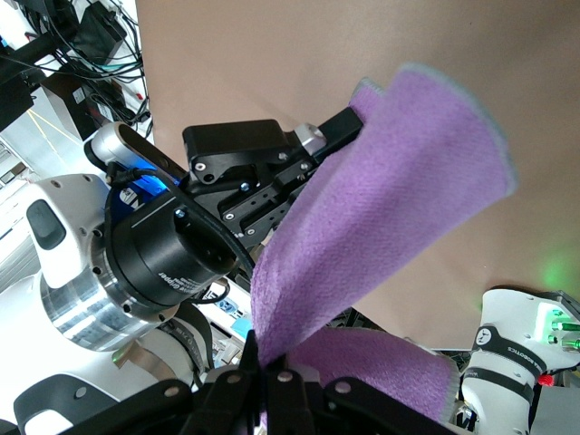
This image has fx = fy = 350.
1. Report the depth value at the point at (180, 64). Answer in cm.
Approximately 71.1 cm.
2. What's the depth of the point at (64, 247) in this frame? Answer in cm.
About 21.0 cm.
3. The point at (165, 36) is less than 100 cm from camera, true?
yep
4. Determine the distance from the point at (461, 256) to the point at (265, 202). Answer in cm.
approx 58.6 cm
5. Pick the nearer of the point at (265, 202) and the point at (461, 256).
That's the point at (265, 202).
6. Estimate the camera's range to the point at (338, 174). Answer in cm.
17.1 cm or so.
